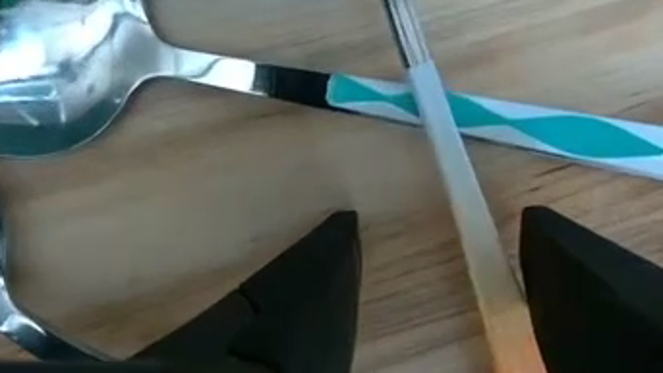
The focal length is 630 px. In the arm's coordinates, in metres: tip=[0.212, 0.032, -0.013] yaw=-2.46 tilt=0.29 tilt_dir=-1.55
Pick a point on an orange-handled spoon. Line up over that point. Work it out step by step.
Orange-handled spoon: pixel (474, 238)
Where the gripper would land: (436, 237)
Error right in the picture ≈ 0.006 m
Error up in the picture ≈ 0.001 m
Picture right, in the arm's axes = (cos(yaw), sin(yaw)) = (cos(-2.46), sin(-2.46)) = (-0.777, -0.630)
Picture up, in the arm's axes = (-sin(yaw), cos(yaw)) = (0.630, -0.777)
Move = error right × picture right + error up × picture up = 0.006 × (-0.777, -0.630) + 0.001 × (0.630, -0.777) = (-0.004, -0.005) m
Goal = tip + move = (0.212, 0.032) + (-0.004, -0.005) = (0.208, 0.027) m
Length of the move = √((-0.004)² + (-0.005)²) = 0.006 m
Already lined up (within 0.02 m)? 0.006 < 0.02, so yes
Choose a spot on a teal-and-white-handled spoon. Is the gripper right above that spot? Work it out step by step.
Teal-and-white-handled spoon: pixel (586, 142)
Where the gripper would land: (436, 237)
Error right in the picture ≈ 0.025 m
Error up in the picture ≈ 0.017 m
Picture right, in the arm's axes = (cos(yaw), sin(yaw)) = (cos(-2.46), sin(-2.46)) = (-0.777, -0.630)
Picture up, in the arm's axes = (-sin(yaw), cos(yaw)) = (0.630, -0.777)
Move = error right × picture right + error up × picture up = 0.025 × (-0.777, -0.630) + 0.017 × (0.630, -0.777) = (-0.009, -0.029) m
Goal = tip + move = (0.212, 0.032) + (-0.009, -0.029) = (0.203, 0.003) m
Length of the move = √((-0.009)² + (-0.029)²) = 0.030 m
Lined up (within 0.02 m)? 0.030 ≥ 0.02, so no
